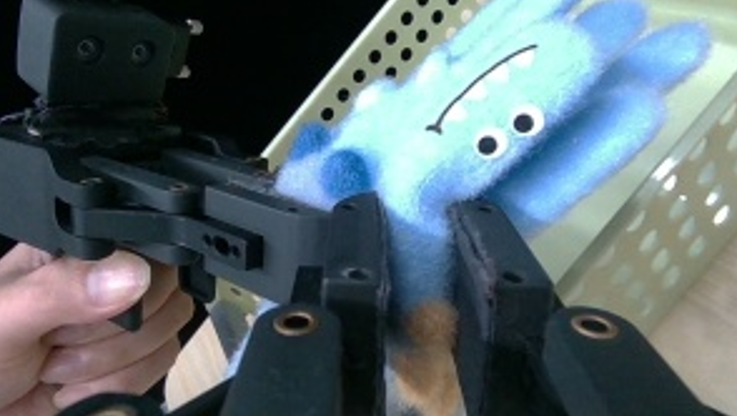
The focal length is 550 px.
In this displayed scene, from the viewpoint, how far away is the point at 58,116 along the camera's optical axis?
176 mm

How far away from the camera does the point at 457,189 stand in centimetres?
9.0

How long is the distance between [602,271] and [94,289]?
0.155 m

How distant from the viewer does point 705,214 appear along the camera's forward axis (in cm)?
19.7

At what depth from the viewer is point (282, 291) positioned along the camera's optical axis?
0.427 feet

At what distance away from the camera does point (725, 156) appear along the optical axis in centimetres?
18.5

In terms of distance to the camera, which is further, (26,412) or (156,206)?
(26,412)

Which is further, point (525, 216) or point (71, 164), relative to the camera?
point (71, 164)

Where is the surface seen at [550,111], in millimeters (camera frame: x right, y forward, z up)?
(29, 87, 15)

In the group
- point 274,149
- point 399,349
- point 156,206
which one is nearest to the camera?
point 399,349

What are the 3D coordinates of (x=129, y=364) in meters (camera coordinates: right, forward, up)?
(-0.089, 0.201, -0.058)

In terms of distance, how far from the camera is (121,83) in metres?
0.192

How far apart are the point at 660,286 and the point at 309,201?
0.476 ft

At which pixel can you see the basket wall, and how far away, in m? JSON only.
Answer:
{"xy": [708, 134], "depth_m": 0.163}

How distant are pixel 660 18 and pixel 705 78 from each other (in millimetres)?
51

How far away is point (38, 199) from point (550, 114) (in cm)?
14.0

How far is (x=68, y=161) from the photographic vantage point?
153 millimetres

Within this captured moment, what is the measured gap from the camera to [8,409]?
0.628ft
